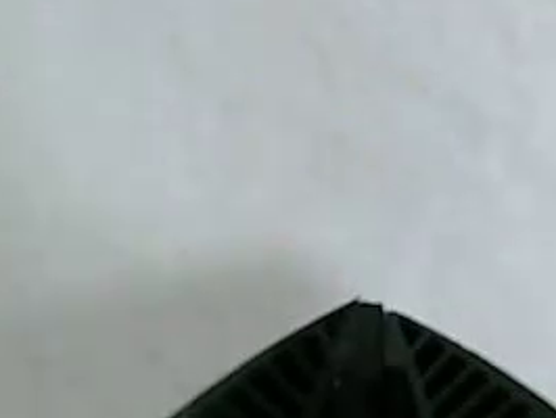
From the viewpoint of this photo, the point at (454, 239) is 0.139 metres away.
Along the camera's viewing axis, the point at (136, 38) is 0.151 metres out.
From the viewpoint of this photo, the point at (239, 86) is 0.148 metres away.
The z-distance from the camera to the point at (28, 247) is 0.150 metres.
